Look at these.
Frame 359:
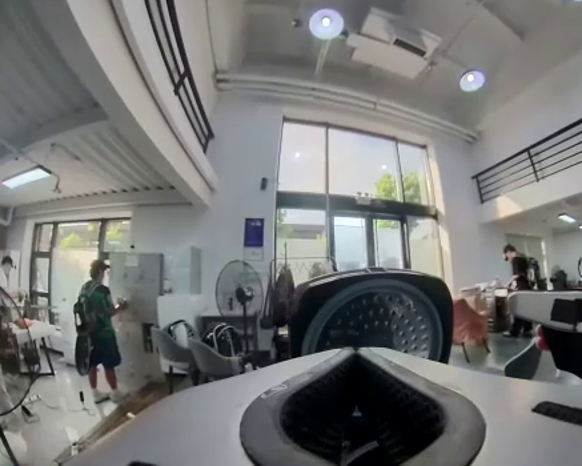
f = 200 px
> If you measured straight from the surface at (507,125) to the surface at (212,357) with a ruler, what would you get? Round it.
6.3 m
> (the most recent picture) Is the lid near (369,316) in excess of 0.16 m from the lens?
Yes.
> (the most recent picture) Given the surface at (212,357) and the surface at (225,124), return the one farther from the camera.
The surface at (225,124) sits farther back.
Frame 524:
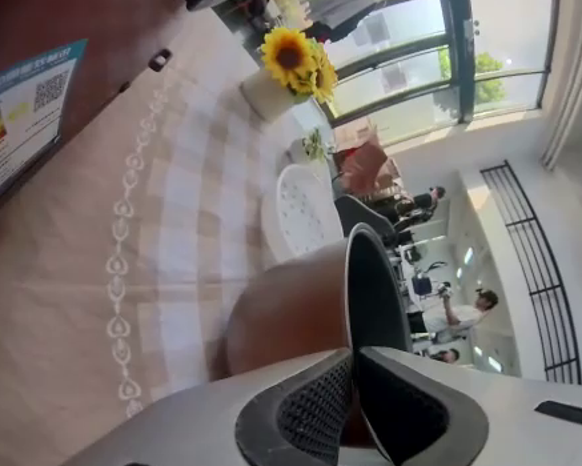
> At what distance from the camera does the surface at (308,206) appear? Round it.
0.4 m or so.
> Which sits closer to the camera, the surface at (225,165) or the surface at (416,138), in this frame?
It's the surface at (225,165).
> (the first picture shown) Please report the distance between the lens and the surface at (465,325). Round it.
The surface at (465,325) sits about 1.7 m away.
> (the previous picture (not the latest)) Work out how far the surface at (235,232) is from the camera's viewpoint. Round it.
Approximately 3.2 m.
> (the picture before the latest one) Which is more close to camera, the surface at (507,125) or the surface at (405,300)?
Closer: the surface at (405,300)
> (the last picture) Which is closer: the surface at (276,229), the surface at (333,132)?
That's the surface at (276,229).
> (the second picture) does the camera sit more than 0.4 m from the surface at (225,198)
No.
